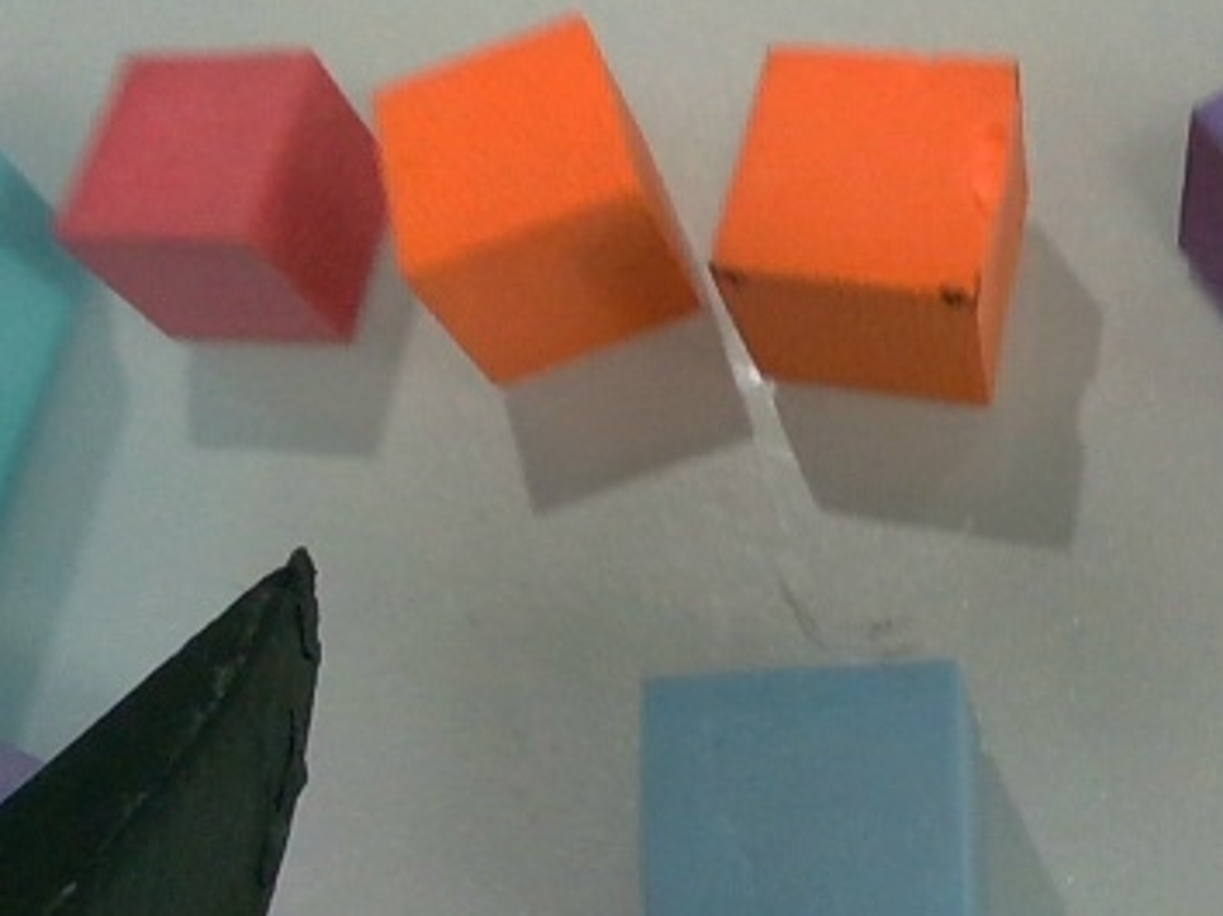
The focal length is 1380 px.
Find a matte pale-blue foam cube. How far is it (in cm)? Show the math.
Pixel: (806, 793)
Opposite edges: (642, 858), (977, 848)
Size in pixels = sqrt((977 - 642)^2 + (858 - 848)^2) = 335 px
Real size: about 5.8 cm
Distance from the camera = focal length * real size / size in pixels = 1380 * 5.8 / 335 = 23.9 cm
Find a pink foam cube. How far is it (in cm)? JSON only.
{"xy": [222, 209], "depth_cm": 34.6}
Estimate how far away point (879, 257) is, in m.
0.30
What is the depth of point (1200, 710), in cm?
29.6
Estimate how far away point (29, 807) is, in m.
0.07
